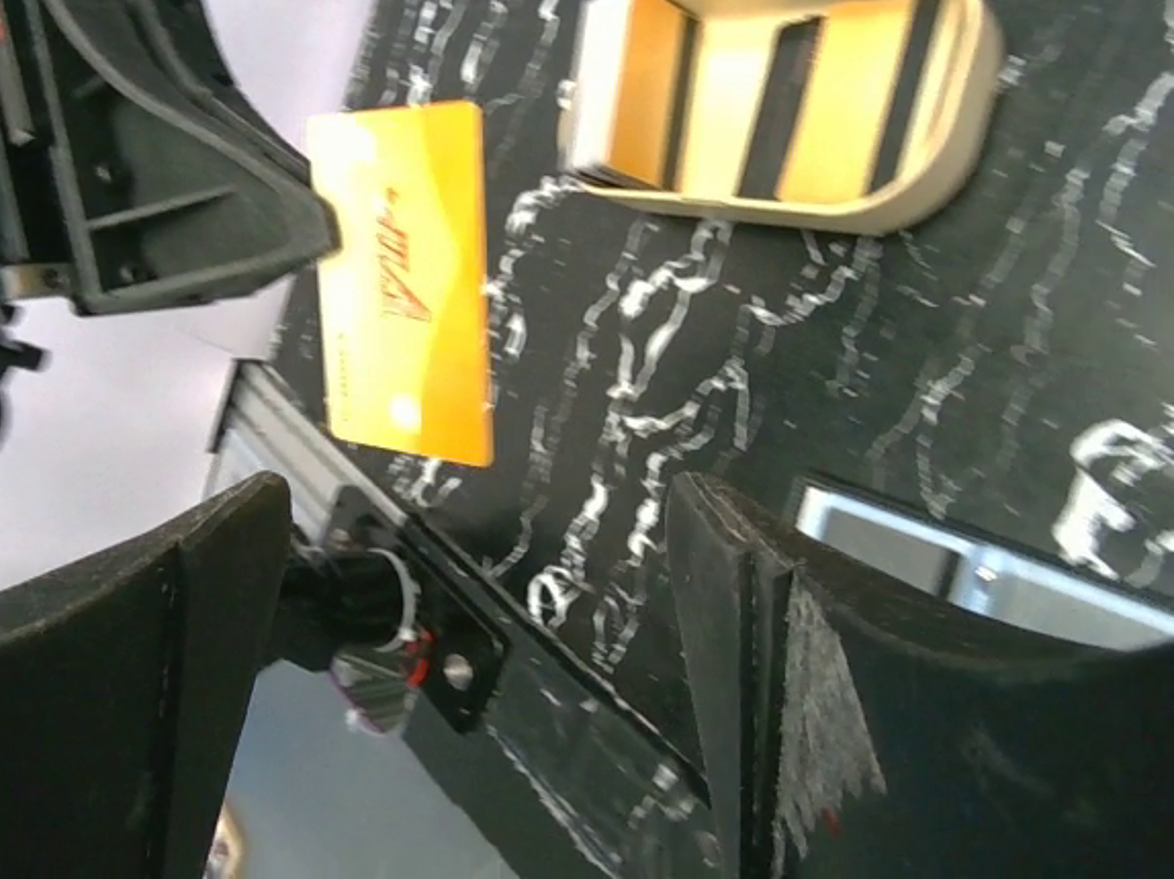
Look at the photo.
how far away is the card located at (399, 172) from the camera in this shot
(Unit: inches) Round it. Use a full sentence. The estimated depth of the card located at (399, 172) from the camera is 8 inches.
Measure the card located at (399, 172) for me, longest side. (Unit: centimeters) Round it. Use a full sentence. The estimate for the length of the card located at (399, 172) is 8 centimeters.
